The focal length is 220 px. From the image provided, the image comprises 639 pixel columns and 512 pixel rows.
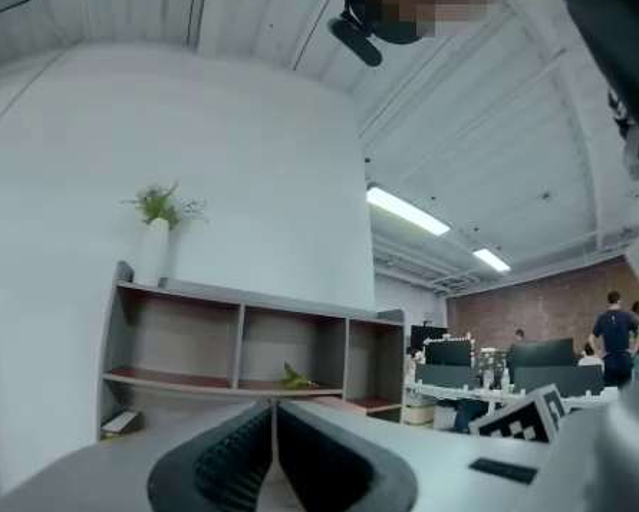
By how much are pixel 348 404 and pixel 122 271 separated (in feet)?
2.12

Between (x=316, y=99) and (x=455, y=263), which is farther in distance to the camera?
(x=455, y=263)

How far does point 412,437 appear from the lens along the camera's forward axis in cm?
6.1

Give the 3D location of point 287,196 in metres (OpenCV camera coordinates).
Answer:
(-0.120, -0.240, 0.860)

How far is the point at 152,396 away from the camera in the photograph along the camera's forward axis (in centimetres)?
39.1

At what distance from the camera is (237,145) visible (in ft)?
2.73

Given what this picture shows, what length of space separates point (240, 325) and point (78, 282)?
52.1 centimetres

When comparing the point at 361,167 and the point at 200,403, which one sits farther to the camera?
the point at 361,167

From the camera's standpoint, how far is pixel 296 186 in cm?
90.2

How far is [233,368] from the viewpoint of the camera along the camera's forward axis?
0.44 meters

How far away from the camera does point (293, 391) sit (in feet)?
1.56

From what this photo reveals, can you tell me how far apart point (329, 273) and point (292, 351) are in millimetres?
324

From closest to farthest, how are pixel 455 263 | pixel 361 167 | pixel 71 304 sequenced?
pixel 71 304 < pixel 361 167 < pixel 455 263

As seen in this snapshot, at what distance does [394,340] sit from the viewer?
0.76m

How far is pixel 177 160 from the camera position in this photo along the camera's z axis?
676 mm

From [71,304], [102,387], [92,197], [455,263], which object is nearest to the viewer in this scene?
[102,387]

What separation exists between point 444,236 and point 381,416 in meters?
3.08

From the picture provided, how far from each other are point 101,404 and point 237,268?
0.54 meters

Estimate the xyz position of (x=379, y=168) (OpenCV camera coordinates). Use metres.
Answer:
(0.651, -0.921, 2.306)

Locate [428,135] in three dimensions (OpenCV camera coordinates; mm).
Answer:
(1017, -1100, 1882)

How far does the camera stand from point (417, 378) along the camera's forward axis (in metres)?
2.49

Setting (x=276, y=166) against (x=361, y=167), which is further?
(x=361, y=167)

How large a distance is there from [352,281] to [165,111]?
1083 mm
